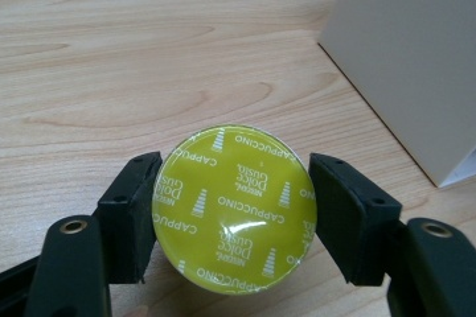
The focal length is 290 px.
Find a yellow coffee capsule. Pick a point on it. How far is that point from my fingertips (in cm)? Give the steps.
Where the fingertips would meet: pixel (230, 177), depth ≈ 11.4 cm
Yellow coffee capsule: pixel (234, 209), depth ≈ 8.5 cm
Ahead = object depth - fingertip depth = 8.5 - 11.4 = -2.9 cm
Right of the fingertips ≈ -0.1 cm
Down from the fingertips ≈ 0.7 cm
Straight-line distance = √(ahead² + right² + down²) = √((-2.9)² + (-0.1)² + 0.7²) = 3.0 cm
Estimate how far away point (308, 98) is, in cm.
17.7
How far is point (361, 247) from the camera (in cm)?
7.0
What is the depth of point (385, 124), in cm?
17.1
